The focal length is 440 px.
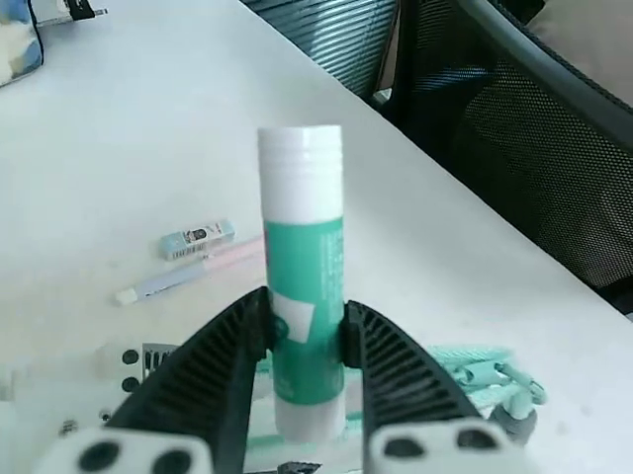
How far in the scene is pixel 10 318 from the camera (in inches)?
12.21

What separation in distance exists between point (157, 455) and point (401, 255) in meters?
0.37

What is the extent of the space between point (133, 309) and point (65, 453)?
0.29 metres

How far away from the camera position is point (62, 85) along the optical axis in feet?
1.42

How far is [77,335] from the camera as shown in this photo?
12.44 inches

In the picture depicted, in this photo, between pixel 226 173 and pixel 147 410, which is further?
pixel 226 173

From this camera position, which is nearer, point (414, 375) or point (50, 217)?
point (414, 375)

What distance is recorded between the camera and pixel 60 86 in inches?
17.01

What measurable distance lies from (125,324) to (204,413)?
27.9 centimetres

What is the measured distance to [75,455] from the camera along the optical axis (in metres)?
0.07

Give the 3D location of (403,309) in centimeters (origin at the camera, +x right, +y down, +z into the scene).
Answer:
(6.9, 6.5, 40.2)

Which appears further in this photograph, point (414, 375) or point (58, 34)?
point (58, 34)

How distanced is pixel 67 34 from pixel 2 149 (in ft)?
0.55

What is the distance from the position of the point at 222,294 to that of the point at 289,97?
255 millimetres

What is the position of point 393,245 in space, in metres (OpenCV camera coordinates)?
(0.065, 0.008, 0.436)

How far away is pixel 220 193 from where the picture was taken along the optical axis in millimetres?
419

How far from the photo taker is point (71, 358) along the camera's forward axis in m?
0.31

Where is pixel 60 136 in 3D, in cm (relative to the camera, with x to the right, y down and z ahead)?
(-23.9, -9.0, 40.1)

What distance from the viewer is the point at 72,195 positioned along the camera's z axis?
375mm

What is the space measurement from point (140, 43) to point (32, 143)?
0.571ft

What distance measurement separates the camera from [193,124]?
0.45 meters
